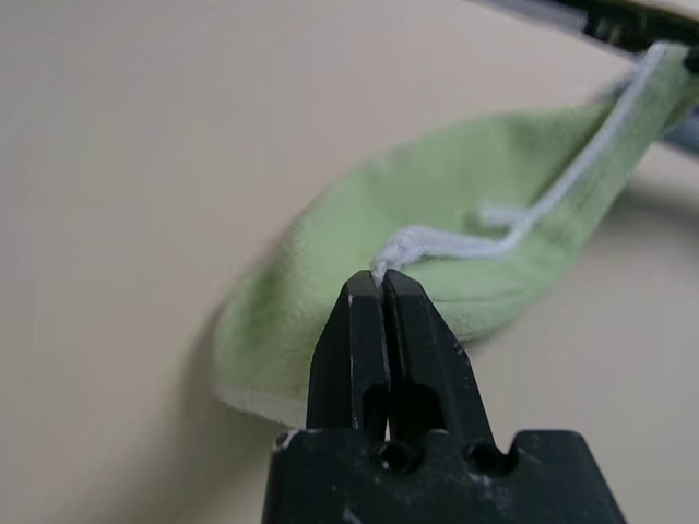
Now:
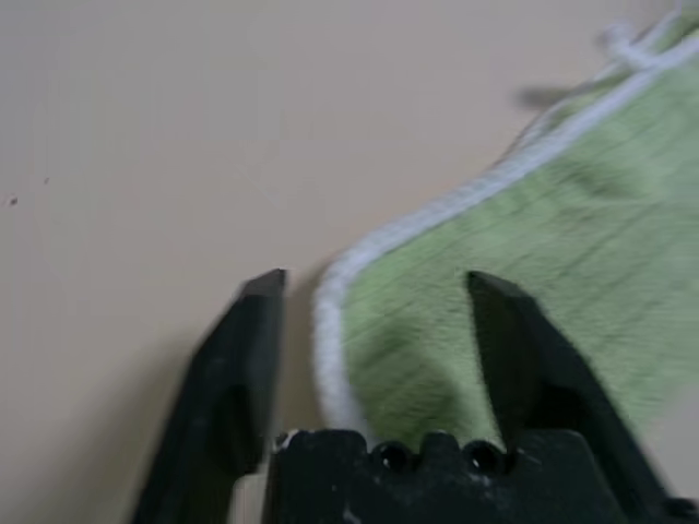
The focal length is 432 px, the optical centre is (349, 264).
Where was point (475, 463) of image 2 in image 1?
on the gripper
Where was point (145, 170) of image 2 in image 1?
[141, 306]
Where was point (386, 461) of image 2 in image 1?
on the gripper
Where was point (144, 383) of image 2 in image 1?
[137, 470]
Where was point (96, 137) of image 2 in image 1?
[103, 282]
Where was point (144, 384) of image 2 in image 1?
[137, 470]
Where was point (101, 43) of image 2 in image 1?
[108, 212]
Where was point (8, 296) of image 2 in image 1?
[27, 408]
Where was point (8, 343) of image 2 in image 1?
[25, 446]
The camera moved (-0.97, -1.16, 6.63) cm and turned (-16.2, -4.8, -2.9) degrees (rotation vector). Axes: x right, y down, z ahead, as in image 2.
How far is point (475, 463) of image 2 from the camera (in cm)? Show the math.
Match in image 1: it moves with the camera, so can't triangulate
Depth by eye ~ 6.3 cm
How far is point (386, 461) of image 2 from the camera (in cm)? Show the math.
Match in image 1: it moves with the camera, so can't triangulate
Depth by eye ~ 6.3 cm
